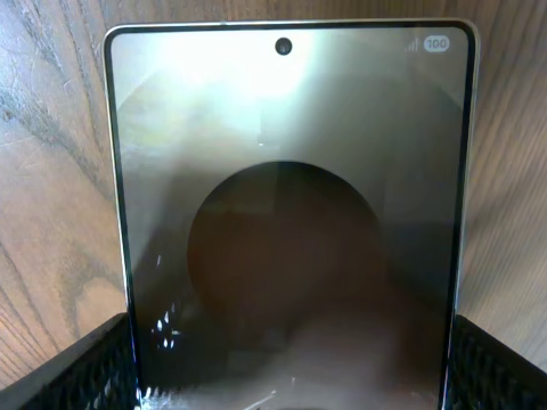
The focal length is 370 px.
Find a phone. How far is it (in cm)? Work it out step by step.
Pixel: (291, 124)
Edges: (119, 217), (463, 213)
Size in pixels = sqrt((463 - 119)^2 + (217 - 213)^2) = 344 px
Actual size ≈ 7.9 cm
Distance = focal length * actual size / size in pixels = 370 * 7.9 / 344 = 8.5 cm
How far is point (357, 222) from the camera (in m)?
0.085
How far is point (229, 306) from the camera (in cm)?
9.0
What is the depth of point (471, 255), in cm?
32.7
